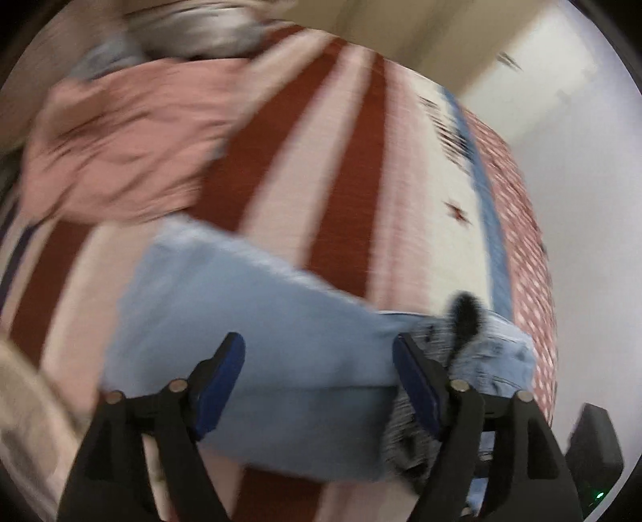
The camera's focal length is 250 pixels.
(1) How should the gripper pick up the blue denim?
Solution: Pinch a raised fold or edge, then lift
(2) Is it point x=520, y=281 or point x=132, y=357 that's closer to the camera? Tell me briefly.
Solution: Point x=132, y=357 is closer to the camera.
(3) Tell me the distance from the camera to the pants at x=249, y=321. (in metres) Tell me briefly.
Solution: It's roughly 0.173m from the lens.
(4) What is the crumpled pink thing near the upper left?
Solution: A piece of fabric or clothing
(5) Point x=155, y=136 is how far from the camera (metres)? Tell me briefly.
Solution: Depth: 0.172m.
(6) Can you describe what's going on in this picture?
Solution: A two-part gripper reaches in from the bottom of the view over a surface covered with a striped, patterned cloth. Several pieces of fabric lie on it, including blue denim in front and a crumpled pink piece further back. A pale floor shows on the right.
